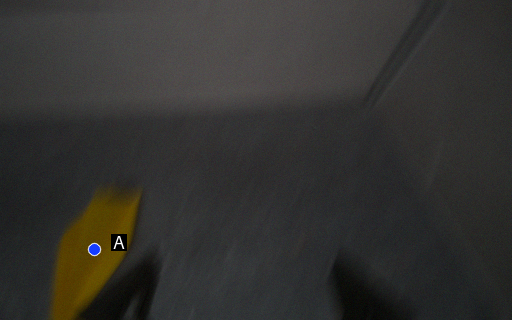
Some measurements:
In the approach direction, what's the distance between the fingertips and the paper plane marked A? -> 14.8 centimetres
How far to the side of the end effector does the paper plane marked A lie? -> left 25.1 centimetres
